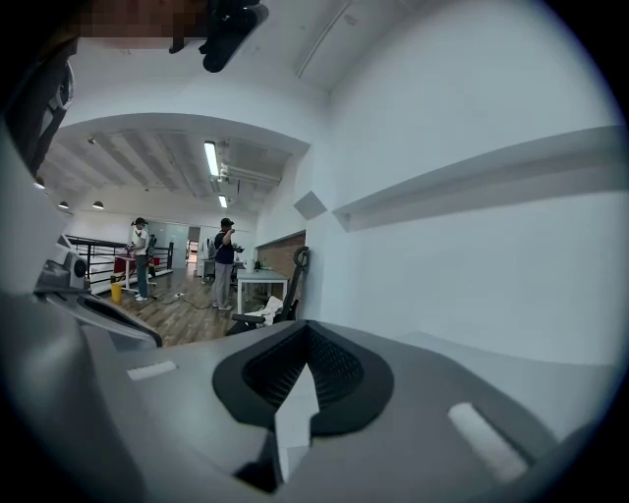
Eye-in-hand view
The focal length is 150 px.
Of pixel (312,222) and pixel (189,227), the one sitting further away is pixel (189,227).
The distance from pixel (312,222) to pixel (180,191) is 5.89 m.
The actual distance between pixel (193,323) and pixel (189,227) is close to 4.35 m.
From the viewpoint of this photo, pixel (180,191) is 4.14 m away.
The distance from the camera to pixel (290,200) is 2.32 m.
From where the picture was taken, pixel (417,208) is about 0.71 m away.
Between pixel (280,305) and pixel (193,323), the one closer to the camera is pixel (280,305).
